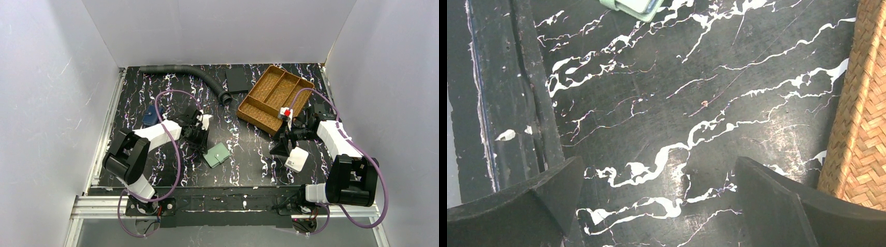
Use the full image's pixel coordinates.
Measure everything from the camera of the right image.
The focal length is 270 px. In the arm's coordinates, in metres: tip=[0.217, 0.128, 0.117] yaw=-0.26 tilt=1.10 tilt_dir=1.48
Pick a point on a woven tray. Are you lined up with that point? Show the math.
Woven tray: pixel (884, 100)
Where the gripper would land if lowered straight down: (692, 169)
Gap right in the picture ≈ 0.154 m
Gap up in the picture ≈ 0.050 m
Picture right, in the arm's axes = (cos(yaw), sin(yaw)) = (cos(-0.26), sin(-0.26)) = (0.966, -0.257)
Picture up, in the arm's axes = (-sin(yaw), cos(yaw)) = (0.257, 0.966)
Move = gap right × picture right + gap up × picture up = 0.154 × (0.966, -0.257) + 0.050 × (0.257, 0.966) = (0.162, 0.009) m
Goal = tip + move = (0.217, 0.128) + (0.162, 0.009) = (0.379, 0.137) m
Distance to move = √(0.162² + 0.009²) = 0.162 m
Lined up (within 0.02 m)? 0.162 ≥ 0.02, so no
